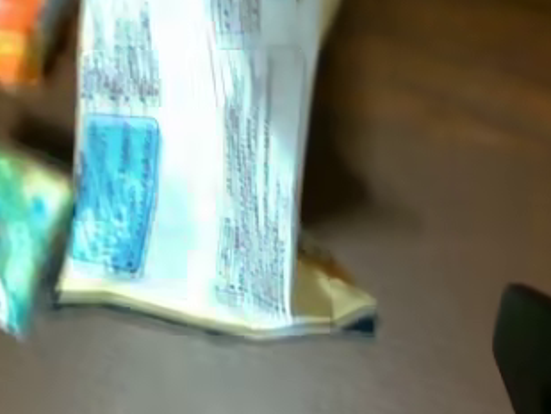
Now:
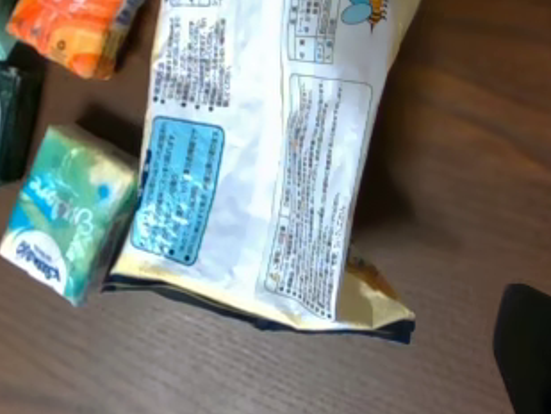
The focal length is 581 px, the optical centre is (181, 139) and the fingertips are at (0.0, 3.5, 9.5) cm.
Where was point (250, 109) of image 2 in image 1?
[181, 94]
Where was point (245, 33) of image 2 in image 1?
[168, 12]
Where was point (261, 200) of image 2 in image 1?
[203, 193]
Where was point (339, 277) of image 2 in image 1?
[290, 266]
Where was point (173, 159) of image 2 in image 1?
[107, 159]
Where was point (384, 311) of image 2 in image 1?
[344, 300]
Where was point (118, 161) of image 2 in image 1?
[52, 169]
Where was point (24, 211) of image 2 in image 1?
out of view
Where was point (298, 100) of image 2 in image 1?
[230, 78]
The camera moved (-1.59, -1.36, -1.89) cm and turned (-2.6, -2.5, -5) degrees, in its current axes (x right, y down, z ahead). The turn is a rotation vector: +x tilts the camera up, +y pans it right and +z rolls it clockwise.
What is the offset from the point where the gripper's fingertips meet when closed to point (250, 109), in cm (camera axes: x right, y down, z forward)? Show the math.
Same point in image 1: (181, 94)
Lens distortion: small
Without the rotation = (181, 94) rotated by (2.6, 2.5, 5) degrees = (211, 69)
Shift in y = 69 - 109 = -40 px
Pixels from centre = 69 - 139 = -70 px
Depth = (focal length · move down - pixels from centre · move ahead) / shift = (581 · (-1.36) - (-70) · (-1.89)) / (-40) = (-790.16 - 132.3) / (-40) = -922.46 / (-40) = 23.1 cm
Right of the camera = (x - centre x) · depth / focal length = (250 - 181) · 23.1 / 581 = 2.7 cm
Down from the camera = (y - centre y) · depth / focal length = (109 - 139) · 23.1 / 581 = -1.2 cm
From the fingertips = (right, down, depth) - fingertips = (2.7, -1.2, 23.1) - (0.0, 3.5, 9.5) = (2.7, -4.7, 13.6) cm
Would the fingertips close on that exact spot? no
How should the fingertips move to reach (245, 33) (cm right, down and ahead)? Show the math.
Same point in image 1: (168, 12)
Lens distortion: small
Without the rotation = (168, 12) rotated by (2.6, 2.5, 5) degrees = (206, -15)
Shift in y = -15 - 33 = -48 px
Pixels from centre = -15 - 139 = -154 px
Depth = (focal length · move down - pixels from centre · move ahead) / shift = (581 · (-1.36) - (-154) · (-1.89)) / (-48) = (-790.16 - 291.06) / (-48) = -1081.22 / (-48) = 22.5 cm
Right of the camera = (x - centre x) · depth / focal length = (245 - 181) · 22.5 / 581 = 2.5 cm
Down from the camera = (y - centre y) · depth / focal length = (33 - 139) · 22.5 / 581 = -4.1 cm
From the fingertips = (right, down, depth) - fingertips = (2.5, -4.1, 22.5) - (0.0, 3.5, 9.5) = (2.5, -7.6, 13.0) cm
Would the fingertips close on that exact spot? no
